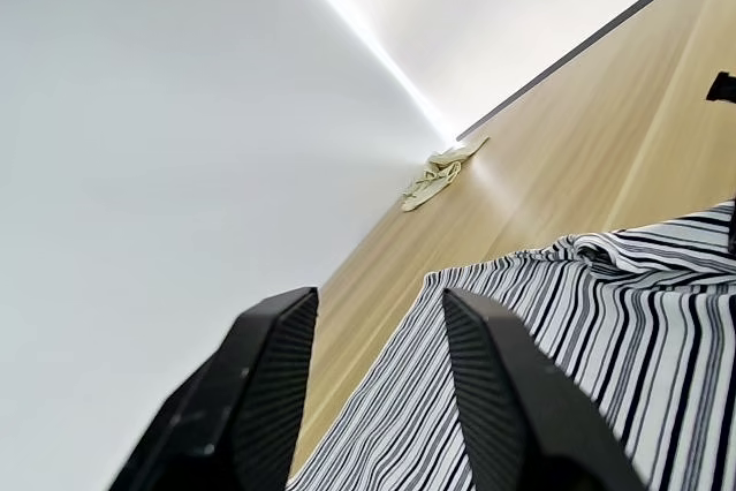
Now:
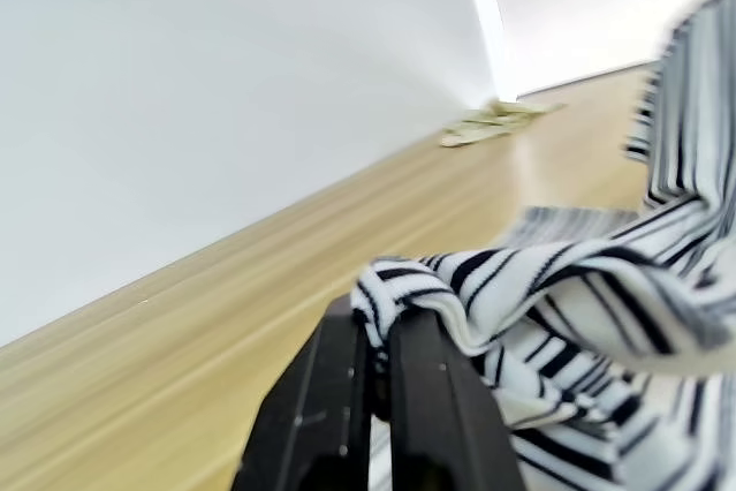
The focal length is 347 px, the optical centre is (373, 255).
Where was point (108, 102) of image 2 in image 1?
[140, 284]
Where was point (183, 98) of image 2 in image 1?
[195, 257]
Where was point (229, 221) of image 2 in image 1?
hidden
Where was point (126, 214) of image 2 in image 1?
[176, 368]
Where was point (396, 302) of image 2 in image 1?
moved
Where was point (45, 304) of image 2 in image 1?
hidden
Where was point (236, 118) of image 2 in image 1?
[241, 254]
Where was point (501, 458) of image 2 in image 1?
on the gripper
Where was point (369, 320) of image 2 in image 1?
moved
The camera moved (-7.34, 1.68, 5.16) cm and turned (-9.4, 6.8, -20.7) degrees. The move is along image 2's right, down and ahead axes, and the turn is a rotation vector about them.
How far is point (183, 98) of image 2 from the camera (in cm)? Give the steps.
Same point in image 1: (195, 257)
Lens distortion: small
Without the rotation = (195, 257) rotated by (9.4, -6.8, 20.7) degrees = (157, 121)
Disparity in x = 157 - 183 = -26 px
Pixels from centre = 157 - 373 = -216 px
Depth = (focal length * move right - pixels from centre * move ahead) / disparity = (347 * (-7.34) - (-216) * 5.16) / (-26) = (-2546.98 - (-1114.56)) / (-26) = -1432.42 / (-26) = 55.1 cm
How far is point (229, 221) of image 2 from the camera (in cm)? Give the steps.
Same point in image 1: hidden, so can't triangulate
Estimated depth ~ 62.1 cm
